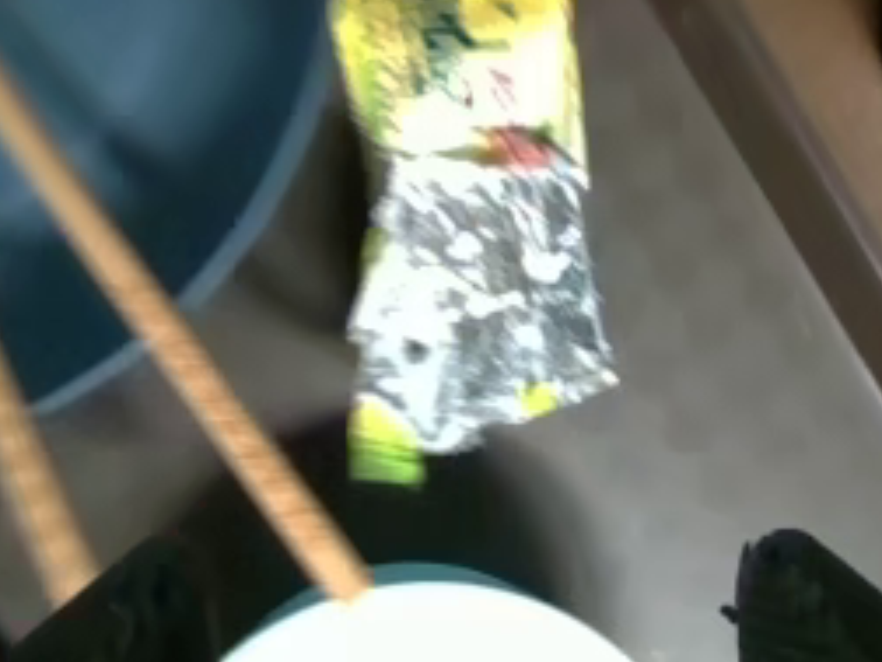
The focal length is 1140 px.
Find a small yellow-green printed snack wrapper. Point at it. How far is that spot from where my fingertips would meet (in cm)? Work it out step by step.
Where the fingertips would meet: at (455, 590), depth ≈ 9.5 cm
Small yellow-green printed snack wrapper: at (477, 331), depth ≈ 24.9 cm
Ahead = object depth - fingertip depth = 24.9 - 9.5 = 15.4 cm
Right of the fingertips ≈ 0.3 cm
Down from the fingertips ≈ -0.3 cm
Distance = √(ahead² + right² + down²) = √(15.4² + 0.3² + (-0.3)²) = 15.4 cm
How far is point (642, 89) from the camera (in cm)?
27.8
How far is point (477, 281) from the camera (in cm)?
24.9
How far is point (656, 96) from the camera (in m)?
0.279
